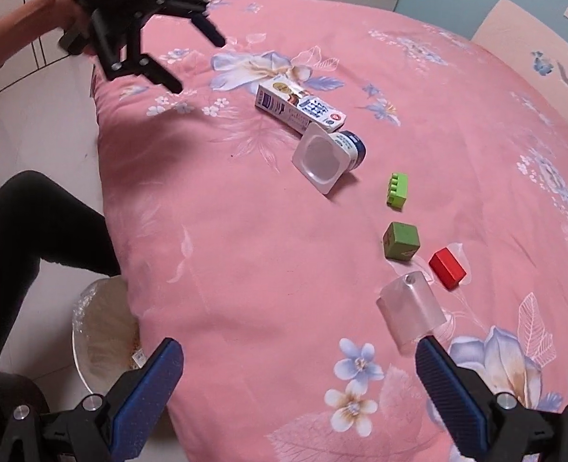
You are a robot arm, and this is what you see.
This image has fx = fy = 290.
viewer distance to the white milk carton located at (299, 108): 36 centimetres
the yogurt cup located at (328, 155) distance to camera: 30 centimetres
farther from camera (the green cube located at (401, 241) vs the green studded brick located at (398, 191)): The green studded brick
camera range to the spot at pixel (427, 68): 68 centimetres
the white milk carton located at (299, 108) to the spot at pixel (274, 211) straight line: 16 centimetres
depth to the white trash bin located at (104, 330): 51 centimetres
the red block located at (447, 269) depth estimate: 27 centimetres
